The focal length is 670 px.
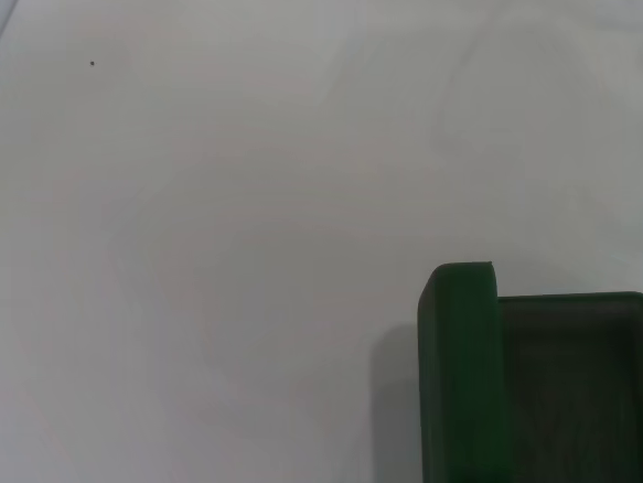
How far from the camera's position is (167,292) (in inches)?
12.40

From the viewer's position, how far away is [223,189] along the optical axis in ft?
1.062

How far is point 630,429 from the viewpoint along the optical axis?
0.808 ft

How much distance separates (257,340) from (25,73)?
21.1cm

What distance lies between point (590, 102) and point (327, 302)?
141 mm

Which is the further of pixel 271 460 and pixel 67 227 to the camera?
pixel 67 227

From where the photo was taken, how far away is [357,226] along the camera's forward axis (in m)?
0.301

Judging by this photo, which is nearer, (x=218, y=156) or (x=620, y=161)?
(x=620, y=161)

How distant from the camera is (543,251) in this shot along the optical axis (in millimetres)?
277

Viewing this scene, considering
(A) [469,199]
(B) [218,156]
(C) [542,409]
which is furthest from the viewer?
(B) [218,156]

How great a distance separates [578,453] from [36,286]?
10.06 inches

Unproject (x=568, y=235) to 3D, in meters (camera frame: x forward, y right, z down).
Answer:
(0.277, 0.100, -0.002)

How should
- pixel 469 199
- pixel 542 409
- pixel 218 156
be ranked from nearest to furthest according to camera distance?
pixel 542 409
pixel 469 199
pixel 218 156

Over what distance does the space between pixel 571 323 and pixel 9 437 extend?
0.253 m

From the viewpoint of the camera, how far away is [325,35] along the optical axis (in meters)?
0.335

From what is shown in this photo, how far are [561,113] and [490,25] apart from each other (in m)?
0.055

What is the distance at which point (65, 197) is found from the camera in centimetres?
34.5

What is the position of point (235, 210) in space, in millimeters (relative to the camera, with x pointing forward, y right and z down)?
(319, -41, -15)

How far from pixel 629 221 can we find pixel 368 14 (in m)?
0.155

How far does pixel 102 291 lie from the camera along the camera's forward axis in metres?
0.324

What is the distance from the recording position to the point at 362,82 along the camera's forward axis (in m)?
0.322

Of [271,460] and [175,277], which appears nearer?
[271,460]

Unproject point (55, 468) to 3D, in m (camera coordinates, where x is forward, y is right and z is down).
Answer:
(0.303, -0.119, 0.102)
